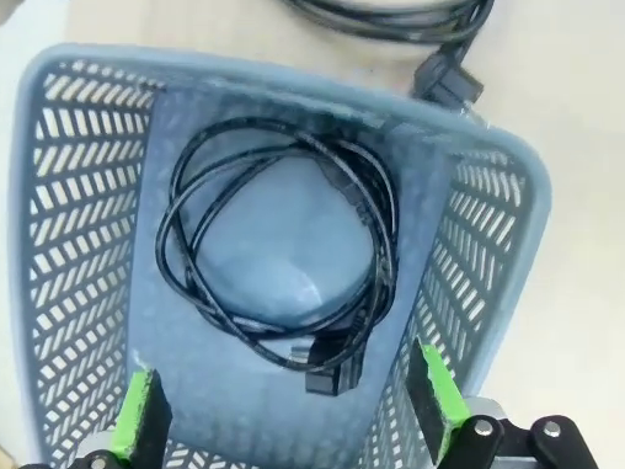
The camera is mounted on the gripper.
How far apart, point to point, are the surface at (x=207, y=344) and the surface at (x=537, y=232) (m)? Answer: It comes to 0.247 m.
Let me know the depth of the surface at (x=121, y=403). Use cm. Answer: About 33.2 cm from the camera.
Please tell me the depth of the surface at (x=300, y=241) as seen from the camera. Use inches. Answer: I'd estimate 11.5 in.
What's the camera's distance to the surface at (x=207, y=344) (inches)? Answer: Roughly 12.6 in from the viewpoint.
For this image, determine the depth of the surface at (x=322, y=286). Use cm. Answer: About 29.8 cm from the camera.
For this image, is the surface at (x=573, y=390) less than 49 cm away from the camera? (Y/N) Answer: Y
